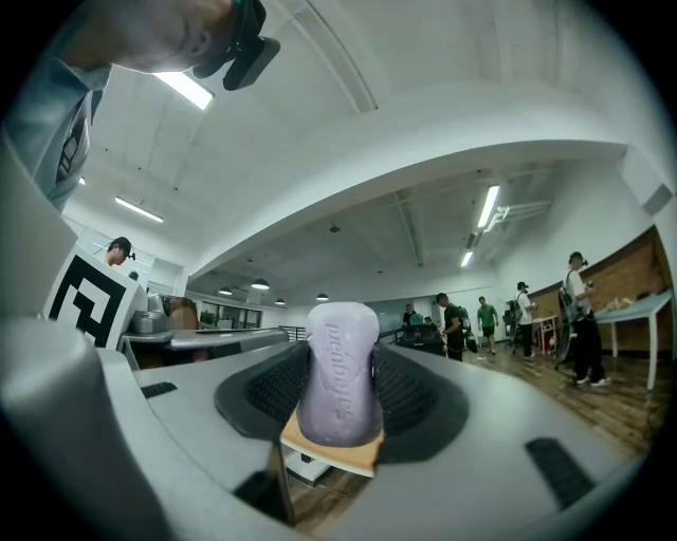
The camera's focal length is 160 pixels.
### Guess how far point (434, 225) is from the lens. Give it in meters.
around 3.631 m

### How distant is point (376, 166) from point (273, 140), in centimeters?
around 188.6 cm

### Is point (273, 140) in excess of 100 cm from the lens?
yes

